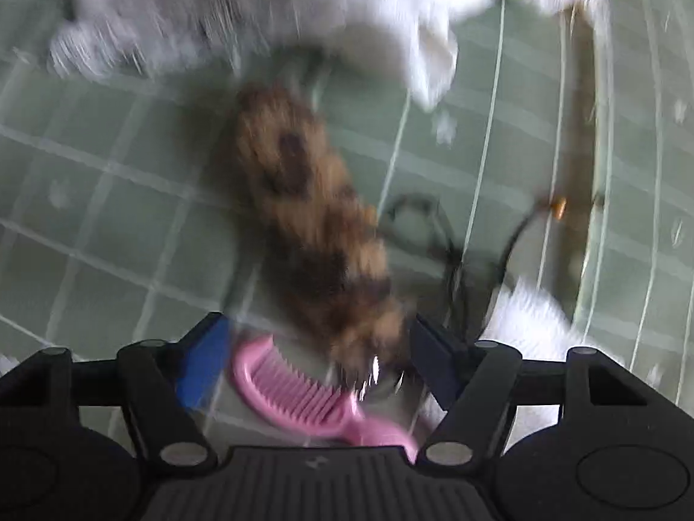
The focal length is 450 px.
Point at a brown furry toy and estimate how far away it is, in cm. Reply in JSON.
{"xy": [325, 242], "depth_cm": 19.3}
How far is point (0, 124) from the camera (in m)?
0.229
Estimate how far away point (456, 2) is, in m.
0.193
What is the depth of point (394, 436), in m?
0.192
